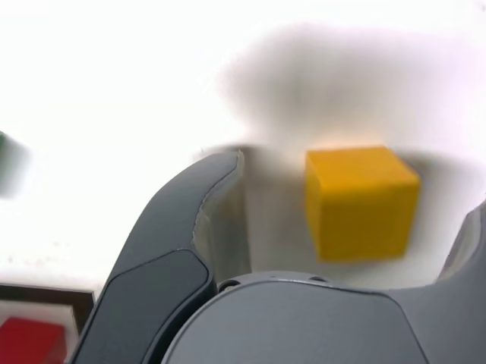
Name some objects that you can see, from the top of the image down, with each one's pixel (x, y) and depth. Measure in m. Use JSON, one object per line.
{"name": "yellow cube", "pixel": [361, 202], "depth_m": 0.121}
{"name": "red cube", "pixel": [22, 340], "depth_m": 0.207}

